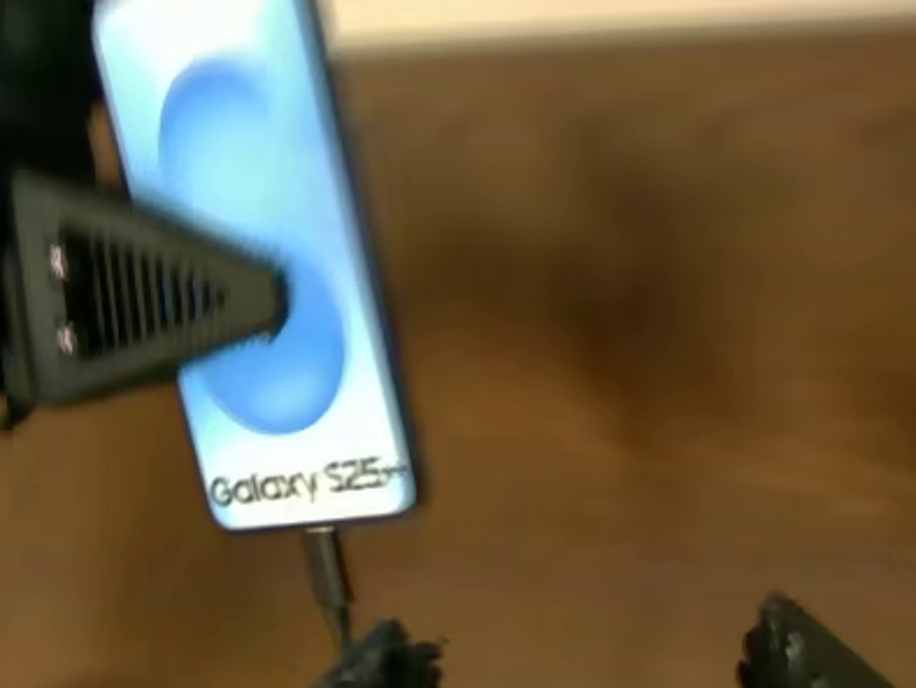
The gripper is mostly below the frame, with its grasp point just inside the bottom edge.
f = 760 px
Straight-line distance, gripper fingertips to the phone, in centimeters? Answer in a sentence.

I estimate 17.7 cm.

